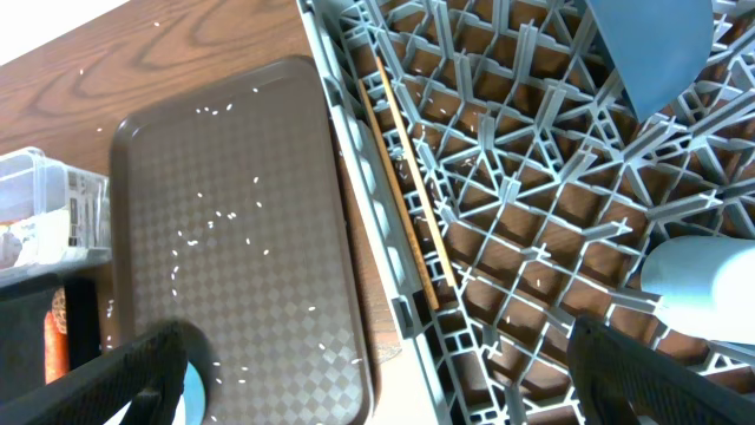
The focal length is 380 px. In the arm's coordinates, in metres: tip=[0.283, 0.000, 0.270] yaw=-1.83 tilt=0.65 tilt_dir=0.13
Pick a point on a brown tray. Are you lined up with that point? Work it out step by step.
Brown tray: at (229, 214)
Going straight down, the gripper lands at: (456, 297)
Error right in the image ≈ -0.253 m
Error up in the image ≈ 0.088 m
Image right, in the arm's axes = (cos(yaw), sin(yaw)) = (cos(-1.83), sin(-1.83)) = (-0.256, -0.967)
Image up, in the arm's axes = (-sin(yaw), cos(yaw)) = (0.967, -0.256)
Move = error right × image right + error up × image up = -0.253 × (-0.256, -0.967) + 0.088 × (0.967, -0.256) = (0.150, 0.222) m
Target = tip + move = (0.283, 0.000) + (0.150, 0.222) = (0.433, 0.222) m
Distance to move = √(0.150² + 0.222²) = 0.268 m
Lined up (within 0.02 m)? 0.268 ≥ 0.02, so no
